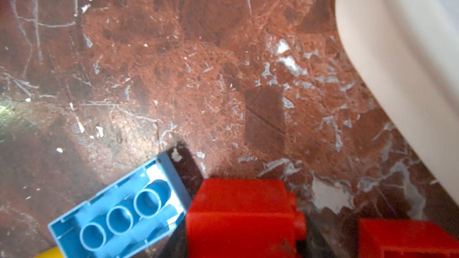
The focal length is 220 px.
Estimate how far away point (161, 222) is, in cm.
10.5
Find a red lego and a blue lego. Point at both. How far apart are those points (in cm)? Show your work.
Red lego: at (411, 256), depth ≈ 8.7 cm
Blue lego: at (134, 212), depth ≈ 10.3 cm
Gap in the image plane ≈ 11.9 cm
Depth gap = 10.3 - 8.7 = 1.6 cm
Total distance = √(gap in the image plane² + depth gap²) = √(11.9² + 1.6²) = 12.0 cm
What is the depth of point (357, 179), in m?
0.103
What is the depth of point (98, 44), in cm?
11.2
